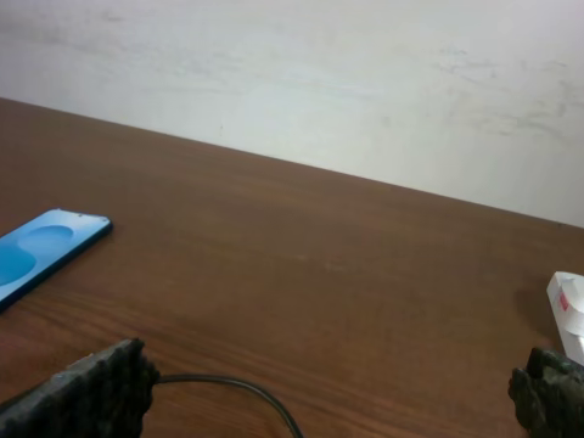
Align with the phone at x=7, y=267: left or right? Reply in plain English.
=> The answer is left.
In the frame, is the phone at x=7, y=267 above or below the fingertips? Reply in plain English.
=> In the frame, the phone at x=7, y=267 is above the fingertips.
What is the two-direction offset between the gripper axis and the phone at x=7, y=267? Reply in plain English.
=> Go 28.6 cm left and 10.7 cm down.
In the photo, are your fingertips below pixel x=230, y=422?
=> No.
